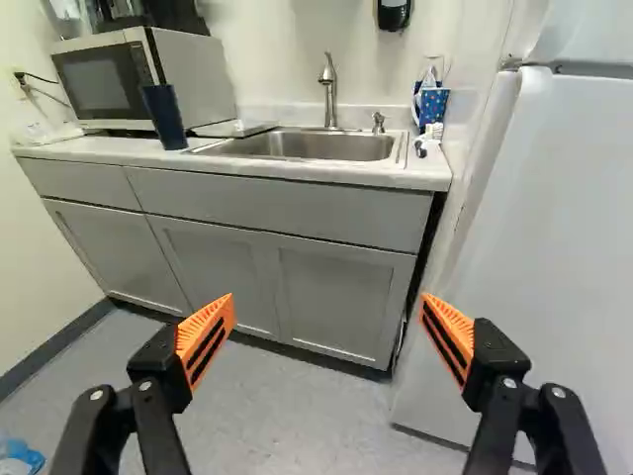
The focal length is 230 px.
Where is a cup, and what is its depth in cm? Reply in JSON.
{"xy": [165, 119], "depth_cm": 64.1}
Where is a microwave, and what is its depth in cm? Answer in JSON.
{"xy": [143, 80], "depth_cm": 71.8}
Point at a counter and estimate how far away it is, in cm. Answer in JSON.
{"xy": [94, 148], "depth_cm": 75.2}
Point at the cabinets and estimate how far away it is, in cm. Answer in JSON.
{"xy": [219, 268], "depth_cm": 81.1}
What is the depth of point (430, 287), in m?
0.50
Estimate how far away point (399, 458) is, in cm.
68.7
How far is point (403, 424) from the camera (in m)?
0.73
